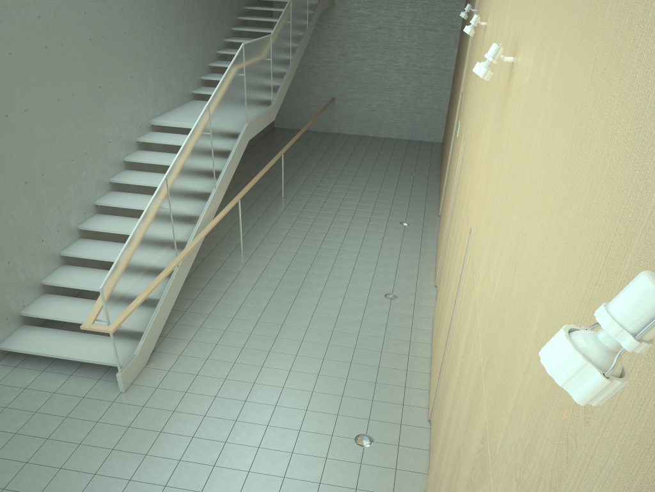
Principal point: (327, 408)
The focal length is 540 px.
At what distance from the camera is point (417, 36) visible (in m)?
13.4

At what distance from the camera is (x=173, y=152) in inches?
369

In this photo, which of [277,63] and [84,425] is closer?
[84,425]

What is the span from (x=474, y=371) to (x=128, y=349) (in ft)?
13.1

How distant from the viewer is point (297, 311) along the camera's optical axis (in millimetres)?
7163

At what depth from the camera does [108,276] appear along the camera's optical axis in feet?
16.5

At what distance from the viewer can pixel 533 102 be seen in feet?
7.63

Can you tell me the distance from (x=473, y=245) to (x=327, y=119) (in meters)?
13.1

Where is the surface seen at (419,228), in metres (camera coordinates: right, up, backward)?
(1.64, 3.22, -9.71)

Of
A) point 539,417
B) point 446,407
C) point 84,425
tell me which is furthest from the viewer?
point 84,425

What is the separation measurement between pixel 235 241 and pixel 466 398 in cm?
683

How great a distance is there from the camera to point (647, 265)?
989mm

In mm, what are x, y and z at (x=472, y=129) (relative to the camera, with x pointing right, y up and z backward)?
(1433, 2763, -5375)

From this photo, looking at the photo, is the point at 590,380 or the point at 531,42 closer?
the point at 590,380

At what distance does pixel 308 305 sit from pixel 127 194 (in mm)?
2999

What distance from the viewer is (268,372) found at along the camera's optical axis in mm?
6049

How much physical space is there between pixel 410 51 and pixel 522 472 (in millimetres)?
15191

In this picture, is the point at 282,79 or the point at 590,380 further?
the point at 282,79

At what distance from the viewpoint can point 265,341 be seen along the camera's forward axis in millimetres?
6541

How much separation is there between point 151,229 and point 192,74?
5.64m

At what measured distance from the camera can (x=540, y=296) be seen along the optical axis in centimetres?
173

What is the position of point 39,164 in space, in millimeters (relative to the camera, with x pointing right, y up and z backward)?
(-3260, 2756, -6147)

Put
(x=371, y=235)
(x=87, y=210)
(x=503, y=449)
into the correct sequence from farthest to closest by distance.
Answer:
(x=371, y=235), (x=87, y=210), (x=503, y=449)
